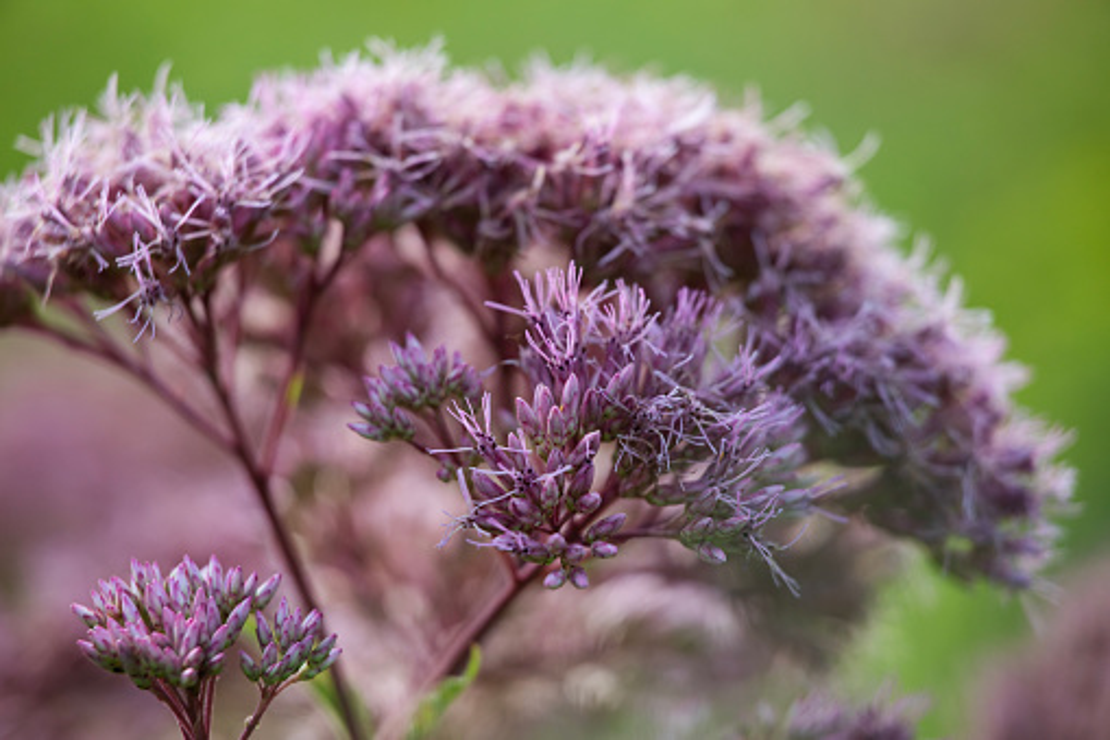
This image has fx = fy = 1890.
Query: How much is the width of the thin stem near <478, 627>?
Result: Approximately 0.2 cm.
